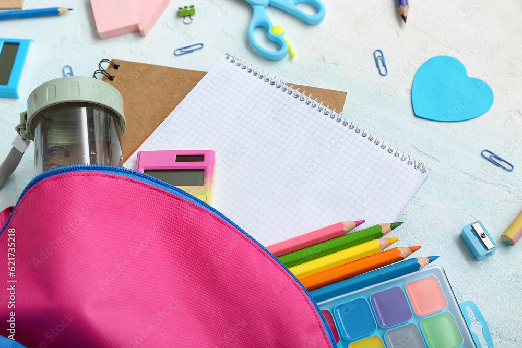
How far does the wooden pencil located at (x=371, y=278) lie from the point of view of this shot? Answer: Approximately 295 mm
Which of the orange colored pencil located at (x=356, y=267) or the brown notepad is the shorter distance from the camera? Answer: The orange colored pencil
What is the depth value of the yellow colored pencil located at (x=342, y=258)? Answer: Approximately 305 mm
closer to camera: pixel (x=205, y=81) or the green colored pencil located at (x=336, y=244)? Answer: The green colored pencil located at (x=336, y=244)
